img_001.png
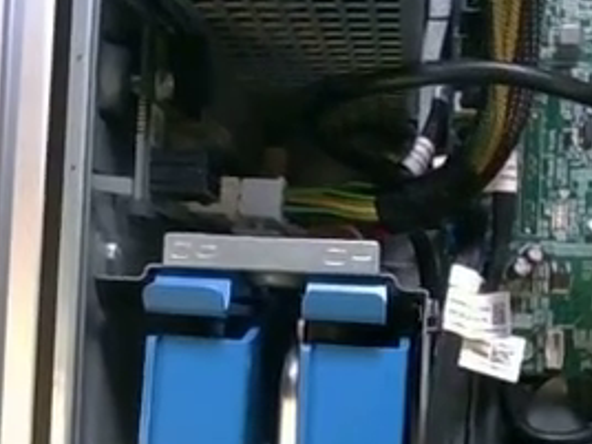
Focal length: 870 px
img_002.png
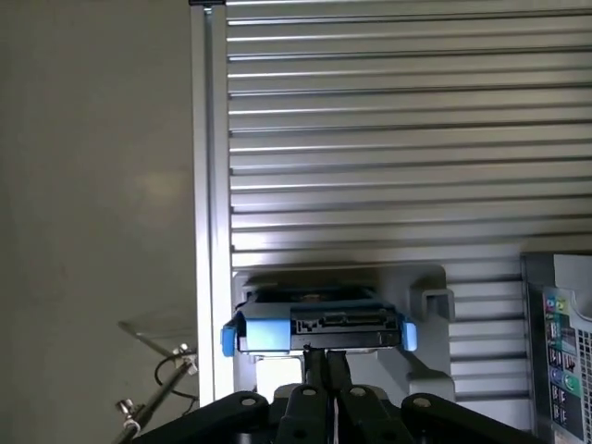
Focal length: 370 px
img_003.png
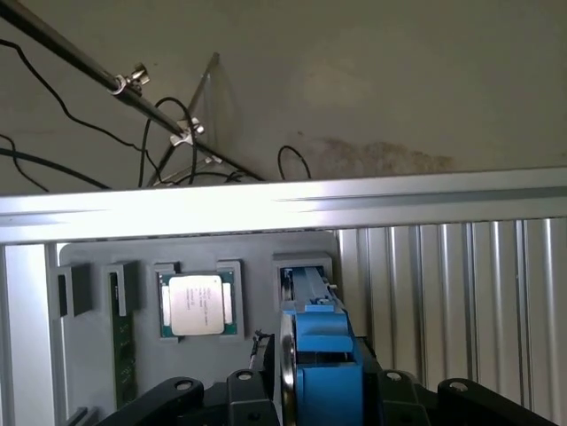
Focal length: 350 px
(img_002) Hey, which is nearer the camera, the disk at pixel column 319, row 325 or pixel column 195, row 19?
The disk at pixel column 319, row 325.
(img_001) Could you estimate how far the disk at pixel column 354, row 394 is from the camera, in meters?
Approx. 0.172m.
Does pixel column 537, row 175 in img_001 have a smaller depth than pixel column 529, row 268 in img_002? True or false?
True.
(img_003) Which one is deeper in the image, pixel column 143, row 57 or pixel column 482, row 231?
Pixel column 143, row 57.
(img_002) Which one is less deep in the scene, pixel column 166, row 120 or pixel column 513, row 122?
Pixel column 513, row 122.
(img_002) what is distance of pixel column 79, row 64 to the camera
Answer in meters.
Approx. 1.269m.
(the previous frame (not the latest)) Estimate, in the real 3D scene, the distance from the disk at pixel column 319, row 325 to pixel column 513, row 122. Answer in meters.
Approx. 0.322m.
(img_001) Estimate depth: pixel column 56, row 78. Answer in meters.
Approx. 0.173m.
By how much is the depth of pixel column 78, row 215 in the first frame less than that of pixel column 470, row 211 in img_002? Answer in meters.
0.211m.
